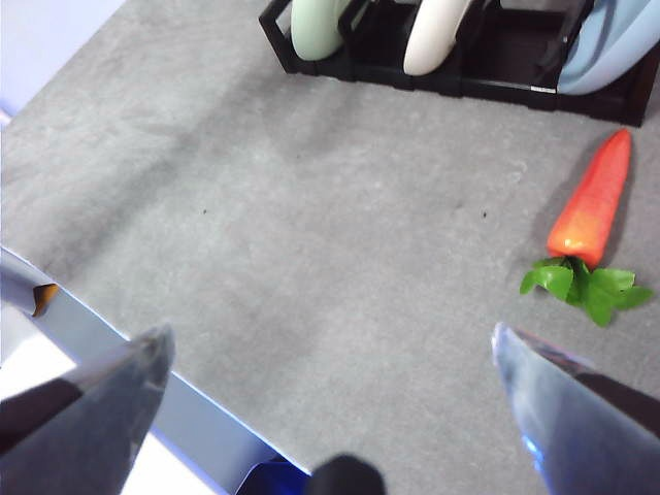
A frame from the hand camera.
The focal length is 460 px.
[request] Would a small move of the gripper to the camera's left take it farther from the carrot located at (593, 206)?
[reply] yes
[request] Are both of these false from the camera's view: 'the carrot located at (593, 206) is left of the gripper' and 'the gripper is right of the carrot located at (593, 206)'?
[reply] yes
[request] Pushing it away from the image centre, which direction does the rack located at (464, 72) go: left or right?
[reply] right
